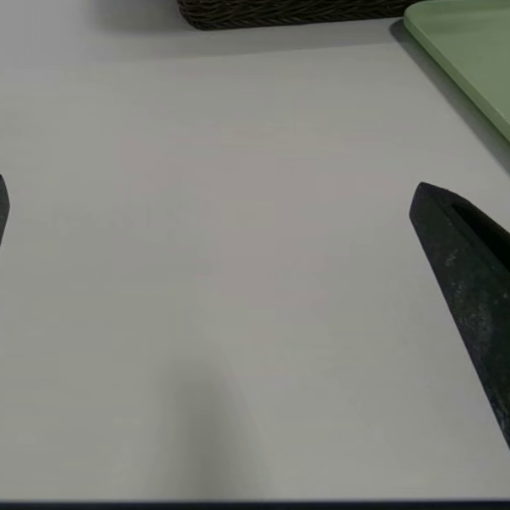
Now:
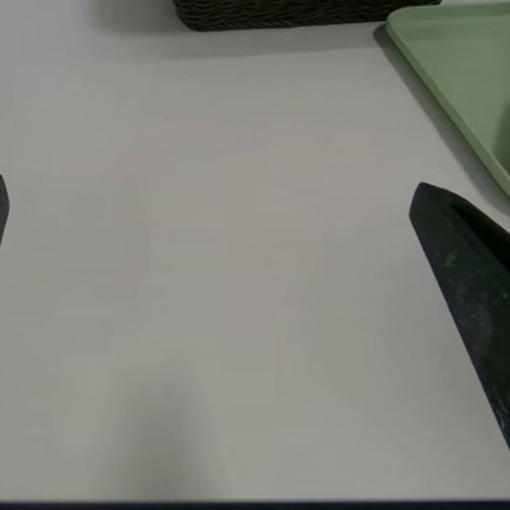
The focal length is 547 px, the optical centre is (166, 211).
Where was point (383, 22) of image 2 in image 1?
[401, 17]
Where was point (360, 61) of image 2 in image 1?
[379, 57]
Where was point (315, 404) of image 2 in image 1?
[349, 430]
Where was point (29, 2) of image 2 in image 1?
[28, 6]
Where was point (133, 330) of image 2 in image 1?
[134, 344]
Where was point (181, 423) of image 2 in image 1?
[191, 453]
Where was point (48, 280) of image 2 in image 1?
[38, 289]
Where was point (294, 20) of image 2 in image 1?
[305, 17]
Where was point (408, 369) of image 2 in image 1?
[456, 387]
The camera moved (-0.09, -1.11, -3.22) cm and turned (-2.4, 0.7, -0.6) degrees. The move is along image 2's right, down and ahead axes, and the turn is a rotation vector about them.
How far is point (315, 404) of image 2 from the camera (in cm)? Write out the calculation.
Match in image 1: (349, 430)
Lens distortion: small
With the camera's turn undone = (349, 430) rotated by (2.4, -0.7, 0.6) degrees = (337, 405)
Shift in x = 337 − 315 = 22 px
Pixels from centre = 337 − 166 = 171 px
Depth = (focal length × move right − pixels from centre × move ahead) ÷ shift = (547 × (-0.09) − 171 × (-3.22)) ÷ 22 = (-49.23 − (-550.62)) ÷ 22 = 501.39 ÷ 22 = 22.8 cm
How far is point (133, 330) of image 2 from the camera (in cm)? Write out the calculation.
Match in image 1: (134, 344)
Lens distortion: small
With the camera's turn undone = (134, 344) rotated by (2.4, -0.7, 0.6) degrees = (126, 320)
Shift in y = 320 − 330 = -10 px
Pixels from centre = 320 − 211 = 109 px
Depth = (focal length × move down − pixels from centre × move ahead) ÷ shift = (547 × (-1.11) − 109 × (-3.22)) ÷ (-10) = (-607.17 − (-350.98)) ÷ (-10) = -256.19 ÷ (-10) = 25.6 cm
